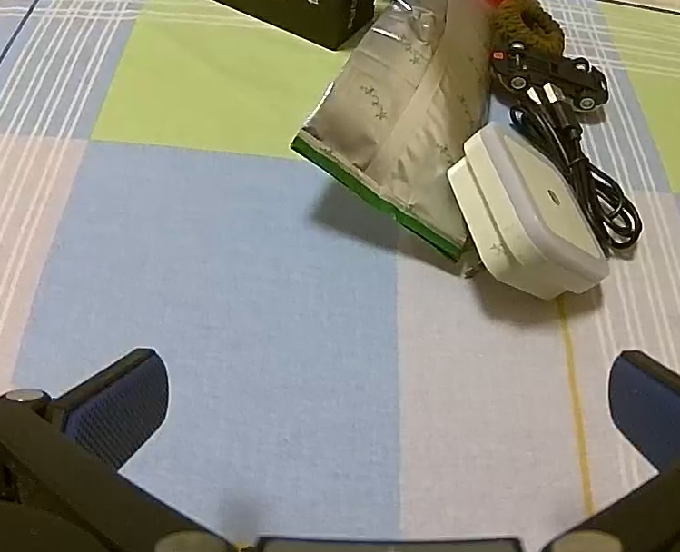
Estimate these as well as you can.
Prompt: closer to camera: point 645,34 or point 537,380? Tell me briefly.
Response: In the depth comparison of point 645,34 and point 537,380, the closer one is point 537,380.

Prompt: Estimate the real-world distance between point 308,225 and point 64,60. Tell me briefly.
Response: The straight-line distance between point 308,225 and point 64,60 is 0.174 metres.

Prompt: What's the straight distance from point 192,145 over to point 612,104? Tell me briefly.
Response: The vector from point 192,145 to point 612,104 has a length of 0.231 metres.

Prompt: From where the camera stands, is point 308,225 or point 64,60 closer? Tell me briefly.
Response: In the comparison between point 308,225 and point 64,60, the closer to the camera is point 308,225.

